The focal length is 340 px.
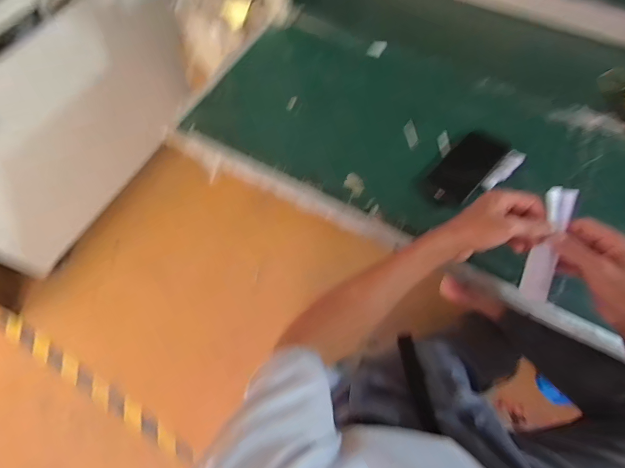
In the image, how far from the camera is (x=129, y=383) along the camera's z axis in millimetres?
1086

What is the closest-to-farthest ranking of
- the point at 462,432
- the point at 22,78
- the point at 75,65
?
1. the point at 462,432
2. the point at 22,78
3. the point at 75,65

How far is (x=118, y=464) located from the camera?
3.245 ft

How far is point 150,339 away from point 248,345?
319 mm

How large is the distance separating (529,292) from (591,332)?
0.115m

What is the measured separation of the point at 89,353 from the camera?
3.687 ft

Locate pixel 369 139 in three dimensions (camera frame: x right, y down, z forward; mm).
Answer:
(124, -207, 755)

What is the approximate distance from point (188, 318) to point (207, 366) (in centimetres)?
16.9

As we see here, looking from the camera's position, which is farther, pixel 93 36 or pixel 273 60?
pixel 93 36

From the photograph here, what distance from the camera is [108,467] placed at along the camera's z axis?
983 millimetres

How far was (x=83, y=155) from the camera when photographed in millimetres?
1050

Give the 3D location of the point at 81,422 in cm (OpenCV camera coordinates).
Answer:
(-69.5, 56.6, 103.1)

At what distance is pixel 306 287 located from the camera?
1.189 metres

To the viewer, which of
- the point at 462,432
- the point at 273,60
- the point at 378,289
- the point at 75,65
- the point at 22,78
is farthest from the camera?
the point at 75,65

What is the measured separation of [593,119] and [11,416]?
1.636 m

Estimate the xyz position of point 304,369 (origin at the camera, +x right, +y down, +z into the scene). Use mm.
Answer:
(-8, 136, 345)

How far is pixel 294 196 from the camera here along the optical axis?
57.8cm

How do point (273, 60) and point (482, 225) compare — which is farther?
point (273, 60)

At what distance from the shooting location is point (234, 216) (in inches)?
47.92

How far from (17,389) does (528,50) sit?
5.877ft

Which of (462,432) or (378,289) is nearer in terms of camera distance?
(378,289)

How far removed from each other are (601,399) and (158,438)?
1101 millimetres

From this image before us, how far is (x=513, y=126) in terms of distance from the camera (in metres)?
0.658
